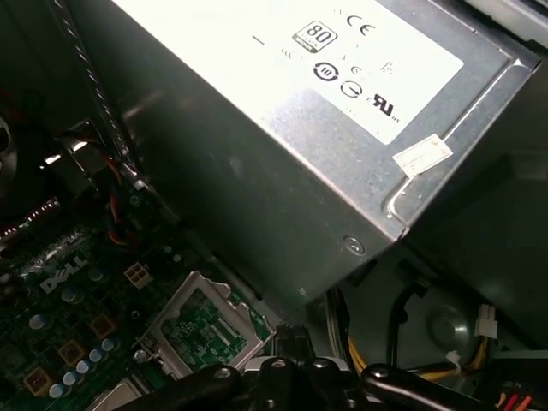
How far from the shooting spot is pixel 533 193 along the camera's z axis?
0.474 ft

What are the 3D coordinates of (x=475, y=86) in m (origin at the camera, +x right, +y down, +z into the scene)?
(0.057, -0.035, 0.094)

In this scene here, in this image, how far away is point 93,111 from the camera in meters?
0.181

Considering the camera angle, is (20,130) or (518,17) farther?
(20,130)

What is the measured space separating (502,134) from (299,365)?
0.123 m

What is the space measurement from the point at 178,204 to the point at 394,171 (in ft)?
0.498

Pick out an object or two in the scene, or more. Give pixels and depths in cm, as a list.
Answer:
- power supply (282, 129): 8.0 cm

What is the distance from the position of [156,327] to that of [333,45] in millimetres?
166

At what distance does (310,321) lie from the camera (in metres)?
0.209

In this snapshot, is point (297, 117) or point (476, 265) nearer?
point (297, 117)

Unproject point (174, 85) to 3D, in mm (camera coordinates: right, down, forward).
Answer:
(-28, -37, 97)

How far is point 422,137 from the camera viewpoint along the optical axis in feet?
0.275

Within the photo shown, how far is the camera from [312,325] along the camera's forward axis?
0.208 m

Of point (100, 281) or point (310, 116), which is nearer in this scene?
point (310, 116)

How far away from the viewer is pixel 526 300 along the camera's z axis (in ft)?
0.618

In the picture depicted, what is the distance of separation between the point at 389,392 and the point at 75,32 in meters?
0.164

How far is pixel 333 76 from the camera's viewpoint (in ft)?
0.289

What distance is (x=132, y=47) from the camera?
0.332 feet
